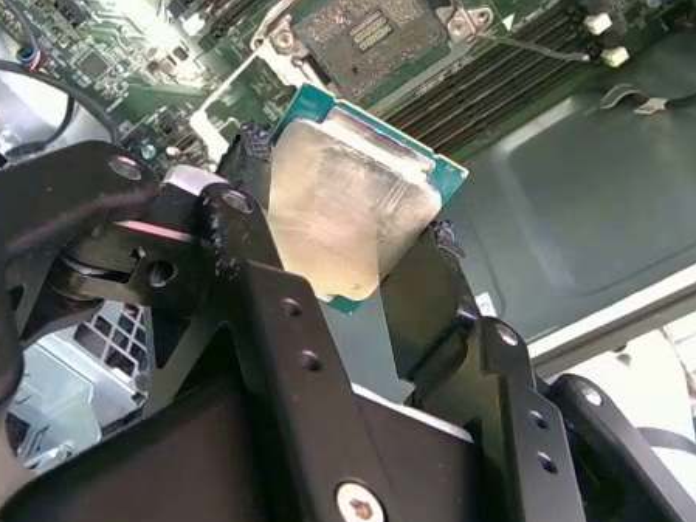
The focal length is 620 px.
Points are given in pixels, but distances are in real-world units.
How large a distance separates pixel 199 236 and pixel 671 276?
0.169m

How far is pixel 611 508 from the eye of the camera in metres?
0.102

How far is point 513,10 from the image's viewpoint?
0.297 m

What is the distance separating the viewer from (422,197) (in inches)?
5.64

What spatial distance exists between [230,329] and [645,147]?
0.804 feet

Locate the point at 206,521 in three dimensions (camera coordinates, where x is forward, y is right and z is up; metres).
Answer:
(0.061, -0.014, -0.026)

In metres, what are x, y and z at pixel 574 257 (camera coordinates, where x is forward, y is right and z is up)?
(0.252, 0.090, 0.001)

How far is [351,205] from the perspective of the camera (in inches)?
5.55

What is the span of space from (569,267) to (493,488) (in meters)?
0.182

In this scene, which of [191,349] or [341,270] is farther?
[341,270]

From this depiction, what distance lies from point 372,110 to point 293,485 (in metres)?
0.280

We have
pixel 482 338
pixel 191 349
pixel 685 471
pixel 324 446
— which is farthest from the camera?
pixel 685 471

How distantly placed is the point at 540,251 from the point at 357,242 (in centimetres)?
14.6

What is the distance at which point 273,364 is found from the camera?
0.246 ft

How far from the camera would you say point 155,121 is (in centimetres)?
32.2

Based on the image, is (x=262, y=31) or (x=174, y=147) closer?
(x=262, y=31)

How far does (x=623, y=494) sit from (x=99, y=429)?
31.2cm

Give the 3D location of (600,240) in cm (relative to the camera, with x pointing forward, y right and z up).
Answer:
(25.1, 9.9, 0.8)

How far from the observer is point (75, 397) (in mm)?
330

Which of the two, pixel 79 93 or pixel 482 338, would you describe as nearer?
pixel 482 338

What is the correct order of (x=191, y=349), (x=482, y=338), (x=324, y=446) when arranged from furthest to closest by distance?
(x=482, y=338)
(x=191, y=349)
(x=324, y=446)

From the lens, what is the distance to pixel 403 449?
3.26 inches

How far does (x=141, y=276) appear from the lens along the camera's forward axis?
10.7cm
